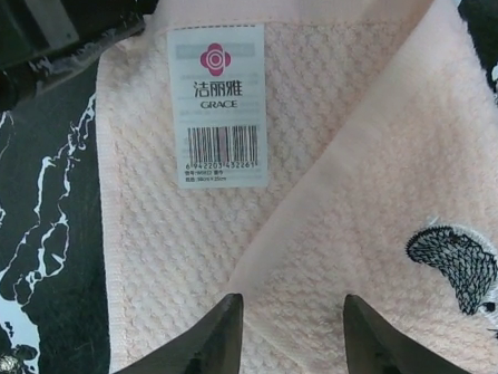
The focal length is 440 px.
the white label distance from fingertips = 8.4 cm
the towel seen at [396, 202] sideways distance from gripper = Right 3.6 cm
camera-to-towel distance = 15.2 cm
